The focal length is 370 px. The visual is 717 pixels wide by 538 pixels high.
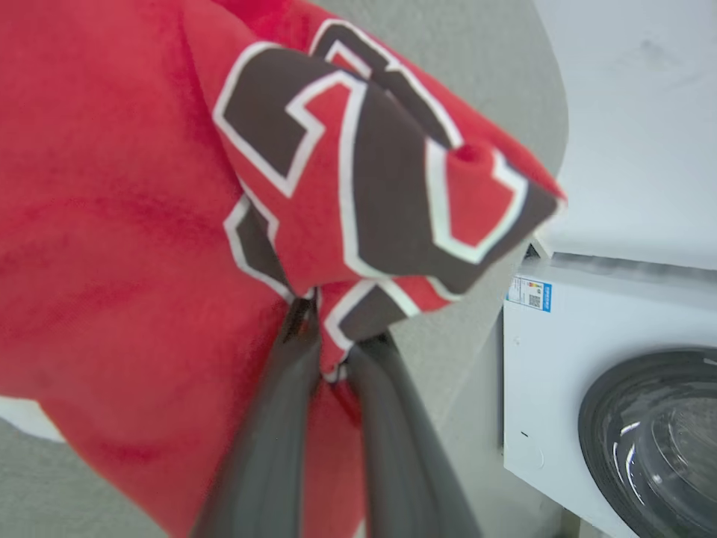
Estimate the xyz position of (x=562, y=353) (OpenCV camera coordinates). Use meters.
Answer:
(0.471, 0.194, 0.882)

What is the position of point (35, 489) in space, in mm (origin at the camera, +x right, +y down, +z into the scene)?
(-133, 92, 135)

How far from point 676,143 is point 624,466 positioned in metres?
0.65

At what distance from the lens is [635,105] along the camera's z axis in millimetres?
538

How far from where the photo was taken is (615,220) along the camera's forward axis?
765mm

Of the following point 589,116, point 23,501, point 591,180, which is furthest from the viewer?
point 591,180

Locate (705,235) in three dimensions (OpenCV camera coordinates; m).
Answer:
(0.621, -0.061, 0.681)

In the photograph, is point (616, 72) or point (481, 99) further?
point (616, 72)

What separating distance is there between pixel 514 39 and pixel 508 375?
0.92 meters

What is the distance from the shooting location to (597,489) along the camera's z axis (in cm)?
87.2

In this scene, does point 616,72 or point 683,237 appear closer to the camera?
point 616,72

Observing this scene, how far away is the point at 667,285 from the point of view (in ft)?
2.44

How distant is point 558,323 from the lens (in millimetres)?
876

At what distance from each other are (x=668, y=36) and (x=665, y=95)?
88mm

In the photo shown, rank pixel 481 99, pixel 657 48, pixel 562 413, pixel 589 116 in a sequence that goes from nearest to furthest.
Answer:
pixel 481 99 < pixel 657 48 < pixel 589 116 < pixel 562 413

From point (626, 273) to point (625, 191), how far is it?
210 mm

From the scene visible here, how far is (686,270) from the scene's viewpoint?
2.484ft

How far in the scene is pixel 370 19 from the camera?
185 millimetres

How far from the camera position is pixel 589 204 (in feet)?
2.51

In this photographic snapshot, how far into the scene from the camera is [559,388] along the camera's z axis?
905mm

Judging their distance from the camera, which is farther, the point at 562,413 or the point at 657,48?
the point at 562,413

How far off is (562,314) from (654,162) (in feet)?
1.24

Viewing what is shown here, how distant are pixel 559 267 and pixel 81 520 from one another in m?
0.97
